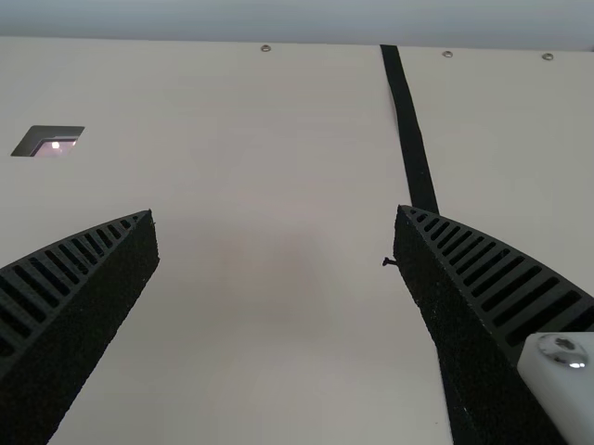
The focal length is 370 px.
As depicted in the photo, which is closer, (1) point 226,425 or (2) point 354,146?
(1) point 226,425

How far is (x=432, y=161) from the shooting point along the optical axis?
0.39 m

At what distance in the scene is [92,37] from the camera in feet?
1.89

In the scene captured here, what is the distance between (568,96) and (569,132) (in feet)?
0.24

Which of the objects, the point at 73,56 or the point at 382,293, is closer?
the point at 382,293

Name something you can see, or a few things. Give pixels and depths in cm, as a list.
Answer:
- black strip [408,130]: 41.6 cm

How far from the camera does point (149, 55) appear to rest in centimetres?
51.2

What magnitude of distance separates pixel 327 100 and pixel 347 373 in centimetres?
32.0

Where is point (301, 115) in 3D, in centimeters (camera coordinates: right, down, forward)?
(0.4, -12.7, 43.2)

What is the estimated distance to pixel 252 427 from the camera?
239 mm

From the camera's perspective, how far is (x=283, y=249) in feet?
1.05

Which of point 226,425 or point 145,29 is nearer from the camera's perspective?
point 226,425

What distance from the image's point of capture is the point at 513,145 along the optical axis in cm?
40.3

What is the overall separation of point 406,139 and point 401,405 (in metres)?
0.28

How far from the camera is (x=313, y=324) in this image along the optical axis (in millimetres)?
281

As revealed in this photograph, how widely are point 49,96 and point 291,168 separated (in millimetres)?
332

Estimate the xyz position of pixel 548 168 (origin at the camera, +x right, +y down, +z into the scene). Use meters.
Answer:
(0.266, -0.057, 0.381)

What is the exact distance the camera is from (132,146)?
401 mm
